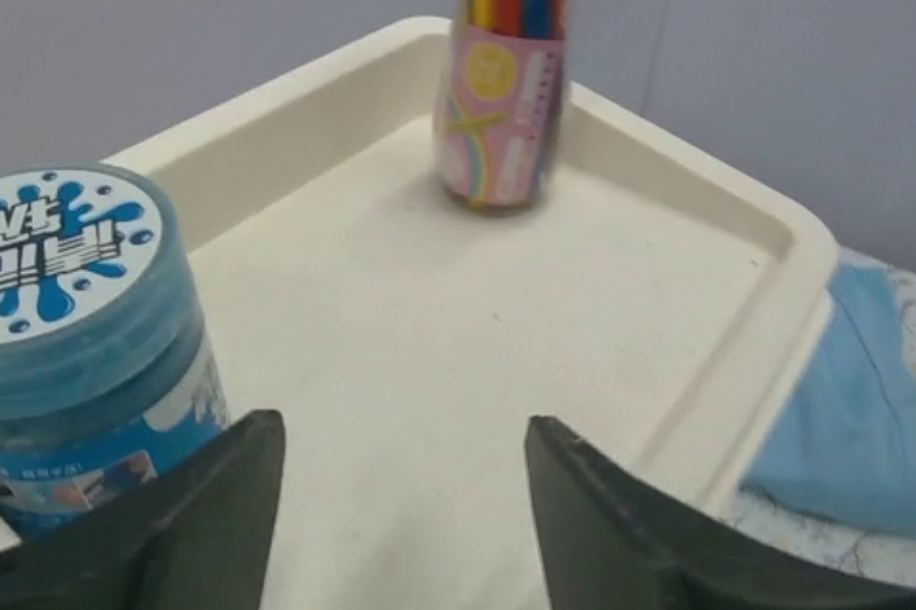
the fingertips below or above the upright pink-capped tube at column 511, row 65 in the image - Below.
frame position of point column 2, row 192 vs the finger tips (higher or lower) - Higher.
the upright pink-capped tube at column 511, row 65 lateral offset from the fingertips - Right: 3 centimeters.
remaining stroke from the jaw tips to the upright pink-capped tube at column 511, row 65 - 14 centimeters.
